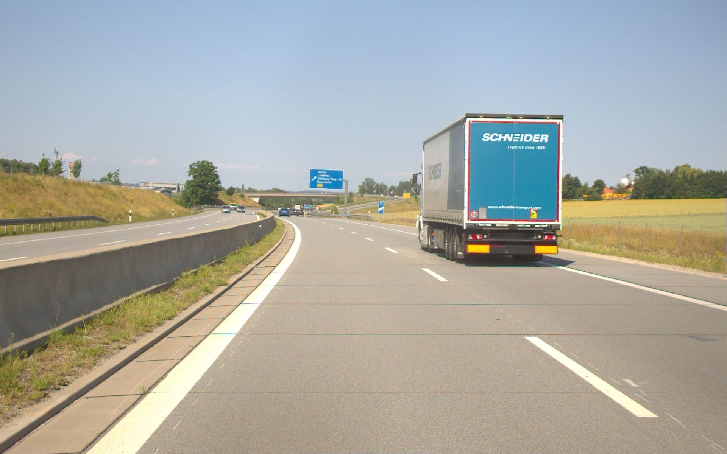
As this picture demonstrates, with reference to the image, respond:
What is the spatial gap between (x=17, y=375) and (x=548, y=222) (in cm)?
2315

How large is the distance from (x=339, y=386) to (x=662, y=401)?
8.80 ft

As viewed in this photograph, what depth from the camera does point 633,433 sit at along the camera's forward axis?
890cm

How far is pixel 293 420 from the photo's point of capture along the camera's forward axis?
932 centimetres

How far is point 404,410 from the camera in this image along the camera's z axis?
9.82m

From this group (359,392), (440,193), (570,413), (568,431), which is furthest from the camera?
(440,193)

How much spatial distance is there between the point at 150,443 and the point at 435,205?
3819 centimetres

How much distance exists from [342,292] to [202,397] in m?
12.9

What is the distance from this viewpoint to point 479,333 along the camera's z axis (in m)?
15.8

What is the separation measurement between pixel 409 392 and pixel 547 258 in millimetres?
24550

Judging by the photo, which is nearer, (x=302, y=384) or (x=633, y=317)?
(x=302, y=384)

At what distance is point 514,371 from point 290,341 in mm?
3403

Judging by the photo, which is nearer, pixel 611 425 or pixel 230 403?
pixel 611 425

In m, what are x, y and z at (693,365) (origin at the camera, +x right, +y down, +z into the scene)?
(3.28, 1.40, 12.79)

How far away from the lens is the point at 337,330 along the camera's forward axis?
16.1m

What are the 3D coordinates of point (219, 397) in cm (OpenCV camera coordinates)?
(-113, 139, 1039)

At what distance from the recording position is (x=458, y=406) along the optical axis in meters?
10.0

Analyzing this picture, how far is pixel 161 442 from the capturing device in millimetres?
8443

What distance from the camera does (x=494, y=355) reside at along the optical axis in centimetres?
1361

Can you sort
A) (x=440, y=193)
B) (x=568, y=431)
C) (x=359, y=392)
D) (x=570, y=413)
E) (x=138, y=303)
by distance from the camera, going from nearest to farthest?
(x=568, y=431)
(x=570, y=413)
(x=359, y=392)
(x=138, y=303)
(x=440, y=193)

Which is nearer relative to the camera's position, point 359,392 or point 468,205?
point 359,392

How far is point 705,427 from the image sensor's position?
9.07m

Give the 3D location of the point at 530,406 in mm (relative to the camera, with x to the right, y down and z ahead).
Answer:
(1302, 1408, 9968)
